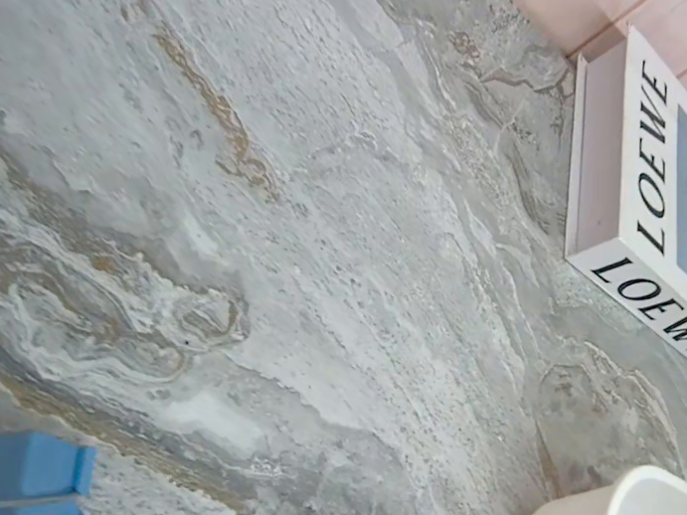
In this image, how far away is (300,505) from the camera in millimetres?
249

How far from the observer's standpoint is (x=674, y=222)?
1.341 feet

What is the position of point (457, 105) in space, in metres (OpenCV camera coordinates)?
(0.065, -0.077, 0.375)

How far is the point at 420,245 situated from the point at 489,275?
4.8cm

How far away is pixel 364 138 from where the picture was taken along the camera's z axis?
12.81 inches

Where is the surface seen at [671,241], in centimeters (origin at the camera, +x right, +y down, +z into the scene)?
(21.0, -1.1, 40.0)

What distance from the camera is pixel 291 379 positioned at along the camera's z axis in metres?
0.264

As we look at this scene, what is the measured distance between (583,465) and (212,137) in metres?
0.245

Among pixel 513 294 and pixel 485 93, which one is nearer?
pixel 513 294

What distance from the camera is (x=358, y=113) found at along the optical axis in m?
0.328

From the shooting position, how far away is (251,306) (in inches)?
10.42

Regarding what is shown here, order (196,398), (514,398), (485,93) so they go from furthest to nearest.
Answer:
1. (485,93)
2. (514,398)
3. (196,398)

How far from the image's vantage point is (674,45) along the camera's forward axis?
474 mm

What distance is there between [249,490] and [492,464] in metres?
0.126

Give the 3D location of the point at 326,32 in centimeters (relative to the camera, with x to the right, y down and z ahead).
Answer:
(-0.4, -9.7, 33.2)

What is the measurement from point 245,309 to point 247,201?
42 mm

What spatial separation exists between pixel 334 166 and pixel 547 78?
0.206 meters

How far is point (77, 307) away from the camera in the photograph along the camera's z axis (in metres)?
0.231

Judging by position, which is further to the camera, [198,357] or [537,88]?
[537,88]

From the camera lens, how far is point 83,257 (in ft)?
0.777

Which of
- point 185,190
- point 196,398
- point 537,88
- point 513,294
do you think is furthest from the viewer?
point 537,88

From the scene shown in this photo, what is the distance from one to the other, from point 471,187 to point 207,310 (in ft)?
0.552

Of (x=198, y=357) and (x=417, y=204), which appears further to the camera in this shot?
(x=417, y=204)
